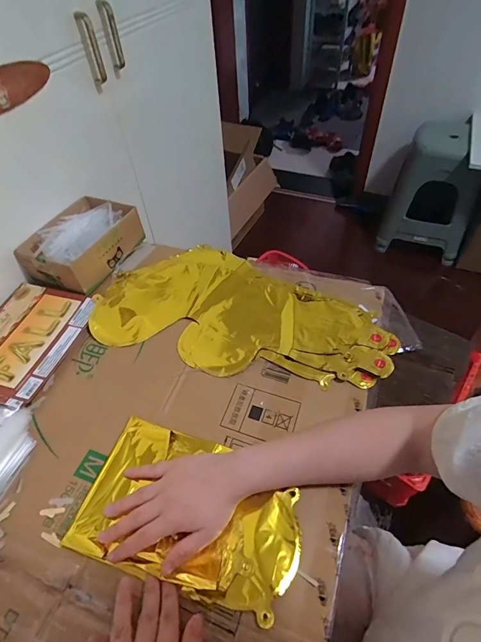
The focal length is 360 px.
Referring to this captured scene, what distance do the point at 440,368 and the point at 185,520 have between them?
0.641m

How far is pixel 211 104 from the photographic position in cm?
108.8

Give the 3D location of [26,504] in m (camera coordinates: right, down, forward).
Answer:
(-0.243, 0.209, 0.407)

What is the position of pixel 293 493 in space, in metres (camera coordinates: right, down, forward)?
(0.059, 0.191, 0.398)

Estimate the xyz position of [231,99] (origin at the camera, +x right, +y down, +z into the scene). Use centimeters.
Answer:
(-5.8, -148.0, 240.3)

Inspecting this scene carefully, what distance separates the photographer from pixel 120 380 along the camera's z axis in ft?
1.660

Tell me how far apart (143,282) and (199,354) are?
0.618 ft

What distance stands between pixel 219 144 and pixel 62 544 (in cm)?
117.0

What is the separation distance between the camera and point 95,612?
34.4 centimetres

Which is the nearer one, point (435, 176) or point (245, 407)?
point (245, 407)

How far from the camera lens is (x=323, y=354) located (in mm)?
520

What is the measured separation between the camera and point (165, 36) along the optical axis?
96.3 cm

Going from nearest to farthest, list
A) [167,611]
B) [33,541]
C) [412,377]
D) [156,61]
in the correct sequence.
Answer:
1. [167,611]
2. [33,541]
3. [412,377]
4. [156,61]

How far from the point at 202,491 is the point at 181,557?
6.2 cm

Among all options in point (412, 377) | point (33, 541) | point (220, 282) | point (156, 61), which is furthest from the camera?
point (156, 61)

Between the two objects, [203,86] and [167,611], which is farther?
[203,86]

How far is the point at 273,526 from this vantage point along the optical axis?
0.380m

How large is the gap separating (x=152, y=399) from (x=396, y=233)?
1.914 metres

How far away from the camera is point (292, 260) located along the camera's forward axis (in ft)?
3.411

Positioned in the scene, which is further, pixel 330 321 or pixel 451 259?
pixel 451 259

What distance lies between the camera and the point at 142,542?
365 millimetres

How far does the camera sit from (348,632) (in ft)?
1.447

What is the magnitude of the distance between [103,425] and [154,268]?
0.296 meters
